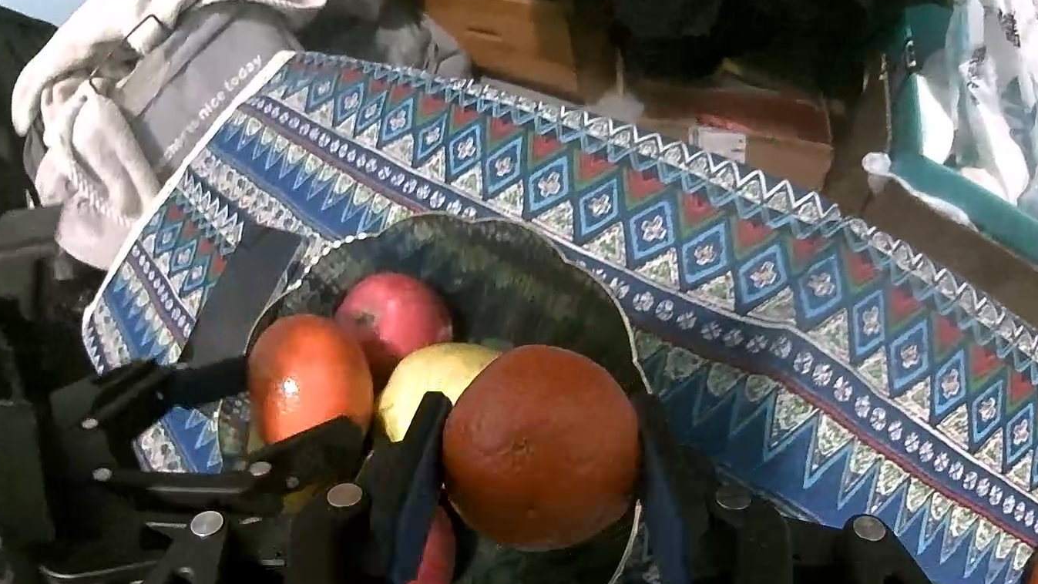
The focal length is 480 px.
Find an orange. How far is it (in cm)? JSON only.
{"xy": [543, 435], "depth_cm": 9.1}
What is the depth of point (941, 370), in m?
0.190
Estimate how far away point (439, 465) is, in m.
0.099
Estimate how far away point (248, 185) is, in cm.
37.5
